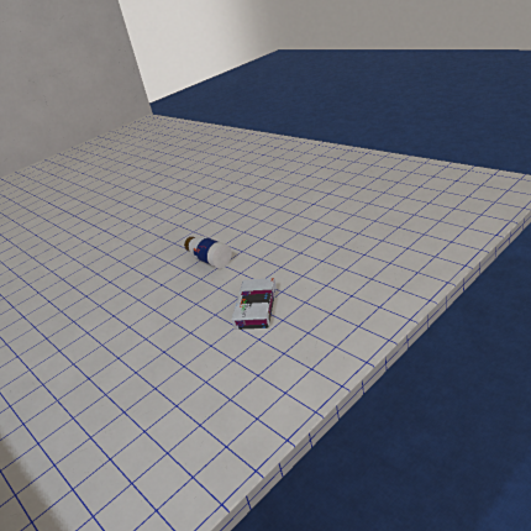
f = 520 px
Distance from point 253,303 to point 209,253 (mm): 168 millimetres
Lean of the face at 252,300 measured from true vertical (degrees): 90 deg
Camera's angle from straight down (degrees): 57 deg
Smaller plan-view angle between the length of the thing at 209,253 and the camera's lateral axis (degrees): 44 deg
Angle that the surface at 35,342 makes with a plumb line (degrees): 90 deg
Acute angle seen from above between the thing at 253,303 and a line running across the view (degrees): 82 deg
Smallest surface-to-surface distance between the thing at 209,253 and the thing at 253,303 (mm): 88 millimetres
